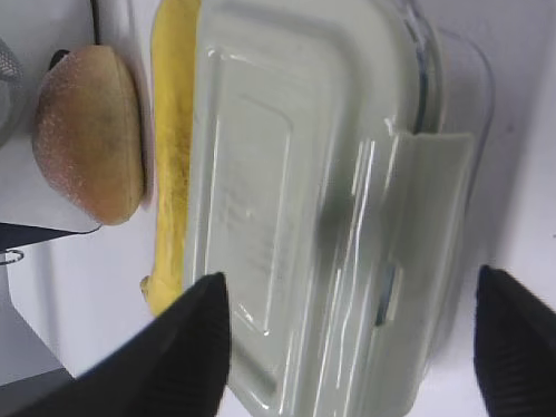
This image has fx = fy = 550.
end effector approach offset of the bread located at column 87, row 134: 22.3 cm.
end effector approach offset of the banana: 16.5 cm.
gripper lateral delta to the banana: Left: 7.9 cm.
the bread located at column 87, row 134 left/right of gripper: Left.
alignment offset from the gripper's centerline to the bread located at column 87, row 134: Left: 15.5 cm, down: 3.3 cm.
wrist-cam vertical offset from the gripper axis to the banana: Up: 3.2 cm.
